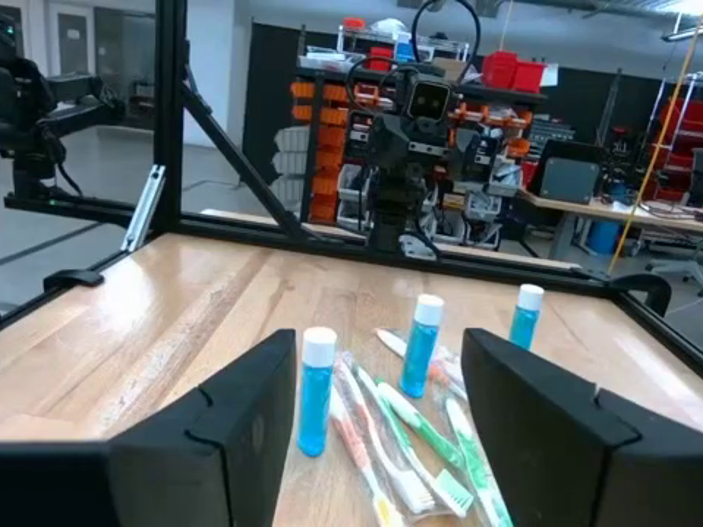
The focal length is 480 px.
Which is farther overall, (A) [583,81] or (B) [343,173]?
(A) [583,81]

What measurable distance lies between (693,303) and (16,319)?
3.751 metres

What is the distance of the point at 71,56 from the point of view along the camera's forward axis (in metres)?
4.971

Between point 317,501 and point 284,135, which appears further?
point 284,135

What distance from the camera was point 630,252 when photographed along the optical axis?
4532 millimetres

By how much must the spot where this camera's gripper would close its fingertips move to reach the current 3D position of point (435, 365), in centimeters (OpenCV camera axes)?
(7.8, 8.4, 37.3)

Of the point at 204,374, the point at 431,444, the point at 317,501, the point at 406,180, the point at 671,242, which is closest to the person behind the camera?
the point at 317,501

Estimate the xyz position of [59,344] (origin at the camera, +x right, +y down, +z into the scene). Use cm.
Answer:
(-26.7, 7.4, 41.8)

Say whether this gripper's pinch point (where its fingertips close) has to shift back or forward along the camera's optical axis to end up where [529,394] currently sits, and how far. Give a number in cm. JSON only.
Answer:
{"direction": "back", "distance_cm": 3.3}

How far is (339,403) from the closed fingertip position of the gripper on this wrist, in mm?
296

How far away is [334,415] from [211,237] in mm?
481

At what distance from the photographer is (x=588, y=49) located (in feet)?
15.612

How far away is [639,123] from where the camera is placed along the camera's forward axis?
15.020ft

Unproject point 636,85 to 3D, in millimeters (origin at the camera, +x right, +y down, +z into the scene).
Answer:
(2698, -1689, 4558)

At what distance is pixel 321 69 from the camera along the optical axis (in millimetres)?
2580

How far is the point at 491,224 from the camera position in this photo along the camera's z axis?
93.18 inches

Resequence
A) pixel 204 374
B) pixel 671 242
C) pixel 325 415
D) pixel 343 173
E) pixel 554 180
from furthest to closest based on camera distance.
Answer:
pixel 671 242 > pixel 343 173 > pixel 554 180 > pixel 204 374 > pixel 325 415

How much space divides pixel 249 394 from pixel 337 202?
2.755m

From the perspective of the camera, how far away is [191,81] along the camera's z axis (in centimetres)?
69.8

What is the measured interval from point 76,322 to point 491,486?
404 mm

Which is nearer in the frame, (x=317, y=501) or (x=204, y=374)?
(x=317, y=501)

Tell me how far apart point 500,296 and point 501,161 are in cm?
173.2

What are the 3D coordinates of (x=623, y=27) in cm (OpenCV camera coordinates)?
(264.1, -230.5, 467.3)

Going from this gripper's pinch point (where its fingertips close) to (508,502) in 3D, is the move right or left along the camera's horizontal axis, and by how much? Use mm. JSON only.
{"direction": "right", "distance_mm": 22}

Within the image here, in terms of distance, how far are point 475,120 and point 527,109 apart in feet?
0.812

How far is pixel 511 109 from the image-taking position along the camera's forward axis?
7.257 feet

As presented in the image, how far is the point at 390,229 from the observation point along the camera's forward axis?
2.483 feet
